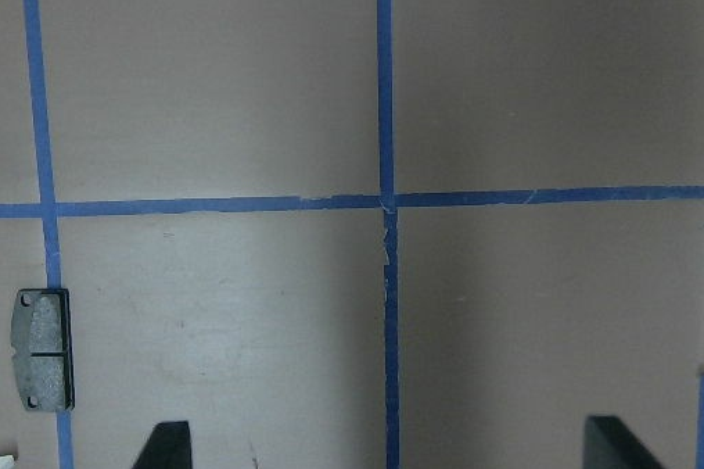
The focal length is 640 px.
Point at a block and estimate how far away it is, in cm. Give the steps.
Pixel: (43, 348)
Opposite edges: (38, 289), (45, 413)
Apparent size = √((45 − 38)² + (413 − 289)²) = 124 px
Real size ≈ 9.0 cm
Distance = focal length × real size ÷ apparent size = 640 × 9.0 ÷ 124 = 46.5 cm
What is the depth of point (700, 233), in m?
0.476
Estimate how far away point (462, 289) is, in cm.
47.3
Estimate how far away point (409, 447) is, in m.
0.485
